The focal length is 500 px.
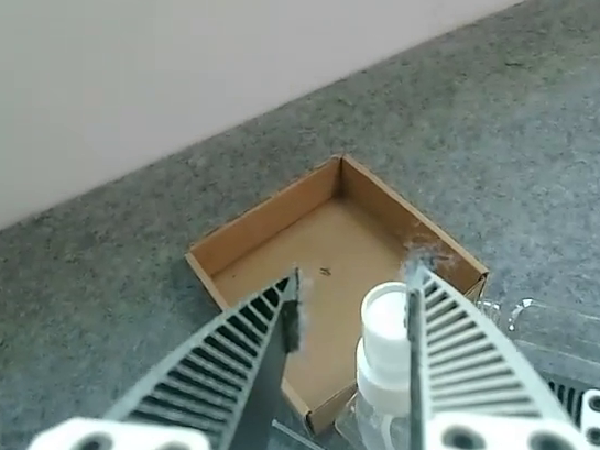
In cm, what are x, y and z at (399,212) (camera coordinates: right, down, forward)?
(7.8, -1.0, 38.7)

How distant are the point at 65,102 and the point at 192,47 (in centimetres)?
11.8

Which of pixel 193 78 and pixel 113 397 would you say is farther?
pixel 193 78

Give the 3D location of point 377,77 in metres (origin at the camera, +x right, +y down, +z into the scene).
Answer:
(0.081, -0.155, 0.518)

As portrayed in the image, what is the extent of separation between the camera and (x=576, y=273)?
14.20 inches

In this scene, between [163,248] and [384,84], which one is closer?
[163,248]

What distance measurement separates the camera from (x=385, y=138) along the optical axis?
463 millimetres

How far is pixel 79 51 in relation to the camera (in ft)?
1.32

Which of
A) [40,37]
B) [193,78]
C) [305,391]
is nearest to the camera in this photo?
[305,391]

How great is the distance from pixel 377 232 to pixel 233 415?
32.0 cm

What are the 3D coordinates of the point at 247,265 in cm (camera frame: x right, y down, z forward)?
(-4.2, 3.2, 39.3)

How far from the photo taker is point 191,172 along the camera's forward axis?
0.46 meters

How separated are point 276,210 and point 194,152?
12.8 centimetres

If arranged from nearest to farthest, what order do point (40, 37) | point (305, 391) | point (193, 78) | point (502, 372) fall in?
point (502, 372) < point (305, 391) < point (40, 37) < point (193, 78)

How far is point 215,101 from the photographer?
1.611 ft

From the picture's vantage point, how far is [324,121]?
48.4cm

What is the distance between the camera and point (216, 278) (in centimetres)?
39.1

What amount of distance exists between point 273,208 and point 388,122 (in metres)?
0.16

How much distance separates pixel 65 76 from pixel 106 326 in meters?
0.21

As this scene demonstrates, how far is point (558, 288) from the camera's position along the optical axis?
355mm

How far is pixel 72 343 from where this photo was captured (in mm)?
372

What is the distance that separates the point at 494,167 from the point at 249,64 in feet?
0.82
